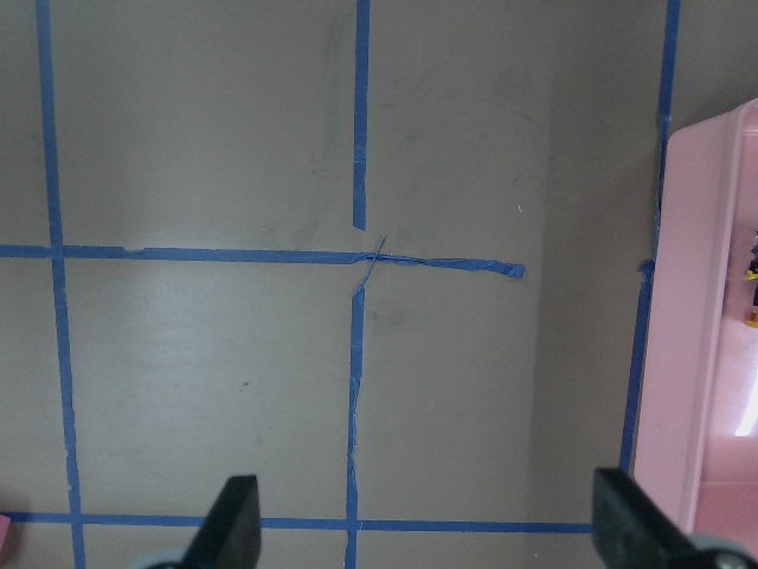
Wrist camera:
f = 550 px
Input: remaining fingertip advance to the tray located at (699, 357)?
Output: about 212 mm
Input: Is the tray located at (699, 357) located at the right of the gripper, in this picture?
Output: yes
